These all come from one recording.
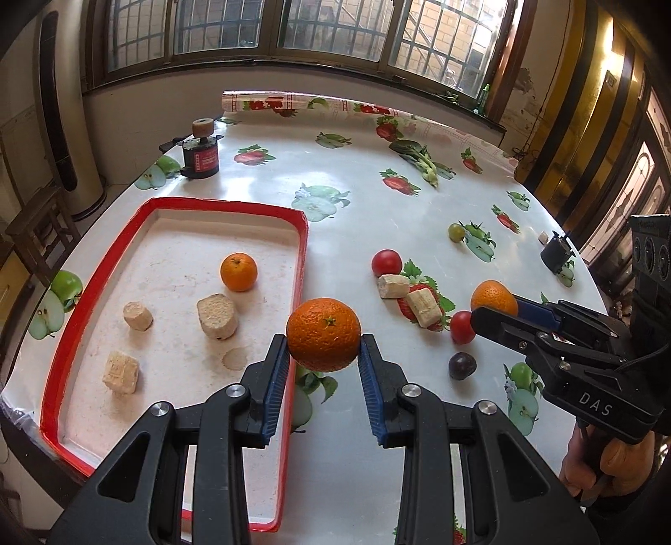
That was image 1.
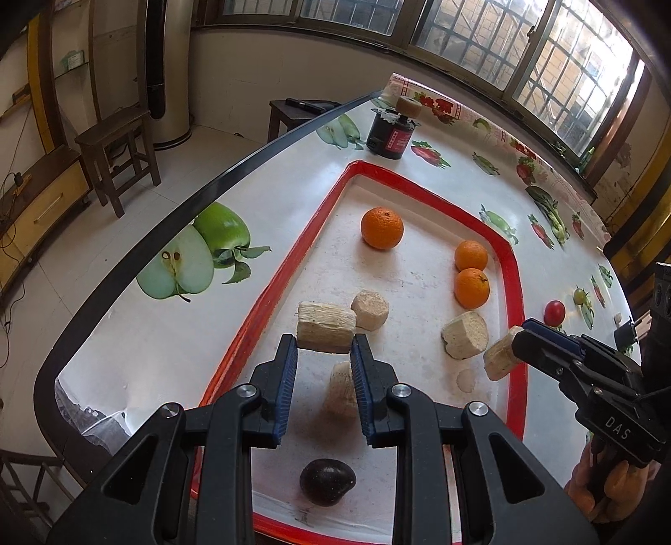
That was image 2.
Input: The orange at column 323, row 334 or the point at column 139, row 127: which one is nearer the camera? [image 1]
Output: orange at column 323, row 334
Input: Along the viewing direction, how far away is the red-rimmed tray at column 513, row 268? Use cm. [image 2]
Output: 22.3
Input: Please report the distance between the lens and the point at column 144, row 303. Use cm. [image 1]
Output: 20.5
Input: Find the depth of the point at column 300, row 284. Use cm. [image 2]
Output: 18.2
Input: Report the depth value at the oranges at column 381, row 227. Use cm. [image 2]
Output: 19.8
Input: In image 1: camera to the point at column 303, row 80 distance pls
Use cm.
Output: 105.2
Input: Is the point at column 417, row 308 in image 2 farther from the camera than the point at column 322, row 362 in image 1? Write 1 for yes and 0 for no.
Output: 1
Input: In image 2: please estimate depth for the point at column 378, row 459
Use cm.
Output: 12.5
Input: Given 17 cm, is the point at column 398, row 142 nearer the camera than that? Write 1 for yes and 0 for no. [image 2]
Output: 0
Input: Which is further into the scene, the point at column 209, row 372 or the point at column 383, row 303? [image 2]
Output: point at column 383, row 303
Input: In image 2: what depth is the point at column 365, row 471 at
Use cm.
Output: 11.9
